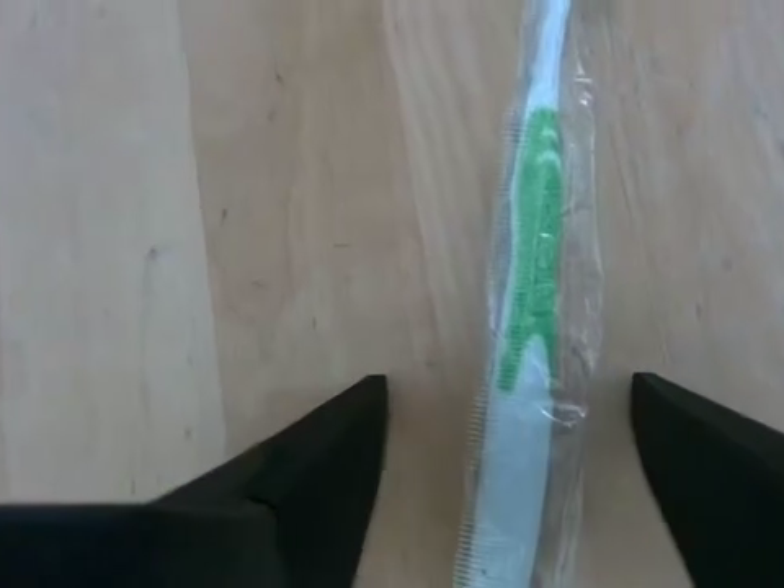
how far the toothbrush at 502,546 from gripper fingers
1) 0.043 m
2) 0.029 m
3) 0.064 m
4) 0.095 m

2

